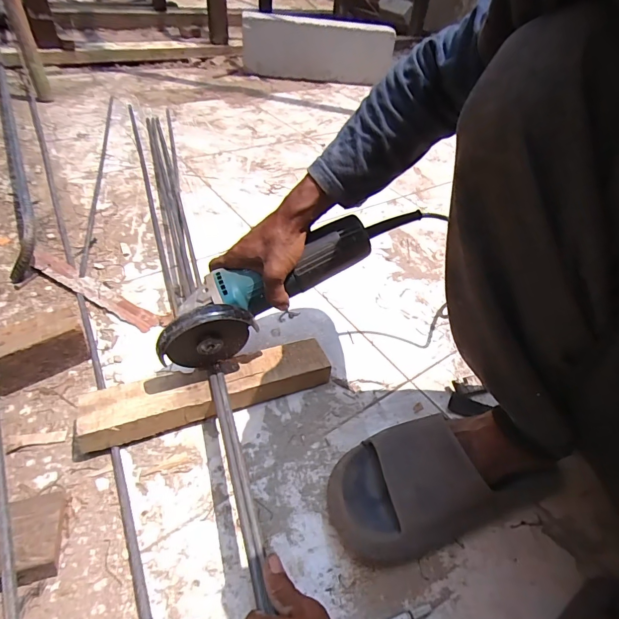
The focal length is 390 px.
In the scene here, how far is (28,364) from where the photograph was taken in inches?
19.07

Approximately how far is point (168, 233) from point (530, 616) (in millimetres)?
767

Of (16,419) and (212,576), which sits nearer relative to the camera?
(212,576)

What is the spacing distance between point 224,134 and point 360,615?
46.08 inches

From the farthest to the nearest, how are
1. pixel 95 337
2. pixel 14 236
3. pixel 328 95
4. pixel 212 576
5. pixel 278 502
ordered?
pixel 328 95 > pixel 14 236 > pixel 95 337 > pixel 278 502 > pixel 212 576

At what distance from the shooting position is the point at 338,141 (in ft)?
1.35

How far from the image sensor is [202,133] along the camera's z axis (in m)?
1.16

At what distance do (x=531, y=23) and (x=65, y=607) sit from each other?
1.861ft

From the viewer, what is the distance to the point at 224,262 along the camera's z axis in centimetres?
47.0

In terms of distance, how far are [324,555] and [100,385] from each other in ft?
1.12

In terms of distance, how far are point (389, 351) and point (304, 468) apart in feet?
0.75

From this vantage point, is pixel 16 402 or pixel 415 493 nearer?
pixel 415 493

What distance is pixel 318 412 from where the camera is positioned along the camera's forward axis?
516 mm

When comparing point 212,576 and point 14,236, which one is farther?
point 14,236

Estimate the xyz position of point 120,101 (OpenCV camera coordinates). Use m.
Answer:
(-0.604, -0.664, 1.262)

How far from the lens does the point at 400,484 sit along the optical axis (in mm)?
400

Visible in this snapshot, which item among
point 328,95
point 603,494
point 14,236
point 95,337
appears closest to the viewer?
point 603,494

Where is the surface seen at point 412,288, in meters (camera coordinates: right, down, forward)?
(0.188, -0.038, 0.719)

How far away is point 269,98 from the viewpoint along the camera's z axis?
57.72 inches

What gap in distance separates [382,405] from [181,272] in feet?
1.24

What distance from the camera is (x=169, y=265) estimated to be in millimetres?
705

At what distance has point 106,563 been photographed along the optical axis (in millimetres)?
376

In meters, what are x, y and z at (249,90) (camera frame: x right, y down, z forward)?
(-0.227, -0.823, 1.485)
